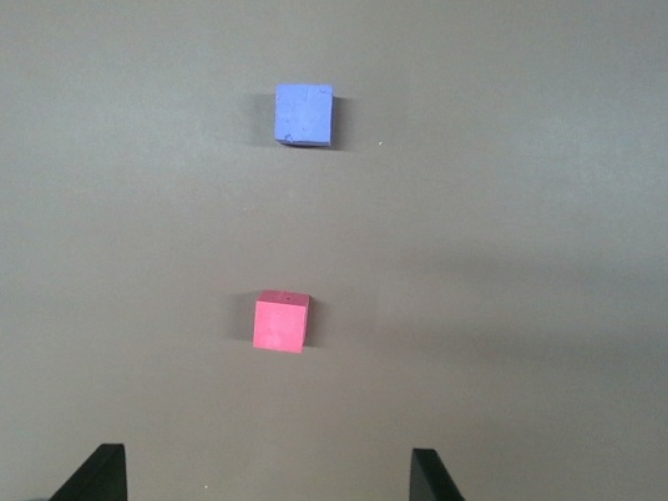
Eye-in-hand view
which way should the gripper go, right or left, to line up with the block at <302, 104>?
Right
Is the red-pink cube at <279, 319> situated farther than 0.2 m from the tips of the gripper's fingers, straight-line? (yes/no)
Yes
Considering only the image's vertical axis, to reach the red-pink cube at <279, 319>, which way does the block at <302, 104> need to move?
Down
